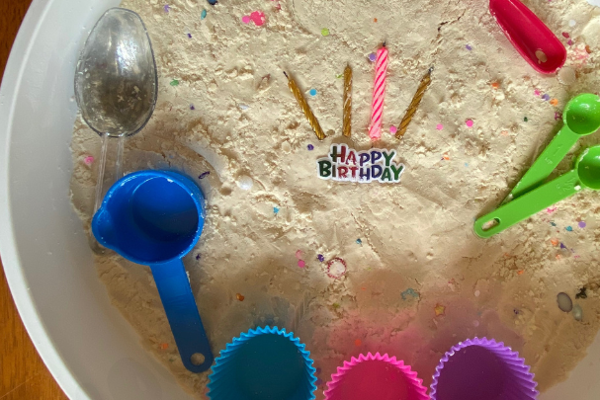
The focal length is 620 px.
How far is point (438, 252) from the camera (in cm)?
39.4
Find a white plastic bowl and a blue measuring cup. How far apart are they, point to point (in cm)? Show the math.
White plastic bowl: at (110, 339), depth ≈ 39.0 cm
Blue measuring cup: at (159, 245), depth ≈ 38.4 cm
Gap across the image ≈ 6.8 cm
Depth gap = 39.0 - 38.4 = 0.6 cm
Total distance = sqrt(gap across the image^2 + depth gap^2) = sqrt(6.8^2 + 0.6^2) = 6.8 cm
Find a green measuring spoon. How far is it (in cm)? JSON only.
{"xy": [556, 190], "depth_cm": 38.3}
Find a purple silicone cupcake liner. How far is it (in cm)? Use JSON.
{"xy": [483, 398], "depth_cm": 38.9}
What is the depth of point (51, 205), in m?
0.386
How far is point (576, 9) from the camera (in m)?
0.401
